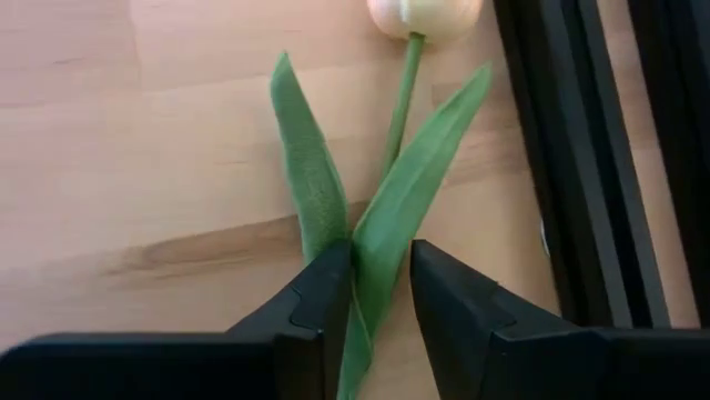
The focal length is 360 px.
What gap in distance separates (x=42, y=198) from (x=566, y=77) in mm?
161

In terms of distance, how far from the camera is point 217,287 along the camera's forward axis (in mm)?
106

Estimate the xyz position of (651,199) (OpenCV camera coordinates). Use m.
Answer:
(0.103, 0.001, 0.123)

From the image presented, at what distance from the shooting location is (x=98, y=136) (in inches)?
4.04

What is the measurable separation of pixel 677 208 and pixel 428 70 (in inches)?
3.90

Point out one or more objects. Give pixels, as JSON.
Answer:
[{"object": "peach tulip", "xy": [424, 13]}]

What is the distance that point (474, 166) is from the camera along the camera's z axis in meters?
0.117

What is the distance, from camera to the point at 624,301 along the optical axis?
110 mm

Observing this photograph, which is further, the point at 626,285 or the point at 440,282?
the point at 626,285

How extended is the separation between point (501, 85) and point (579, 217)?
0.167 ft

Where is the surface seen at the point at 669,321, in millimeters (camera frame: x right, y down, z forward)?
(100, 40, 112)

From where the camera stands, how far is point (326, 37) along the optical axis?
116 mm

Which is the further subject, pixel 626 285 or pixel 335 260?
pixel 626 285

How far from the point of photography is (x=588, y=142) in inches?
4.49

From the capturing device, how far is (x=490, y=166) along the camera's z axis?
12.1 cm

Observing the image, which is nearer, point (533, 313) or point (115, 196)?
point (533, 313)

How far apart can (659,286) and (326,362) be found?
4.47 inches

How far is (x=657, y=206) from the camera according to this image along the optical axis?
0.123 m
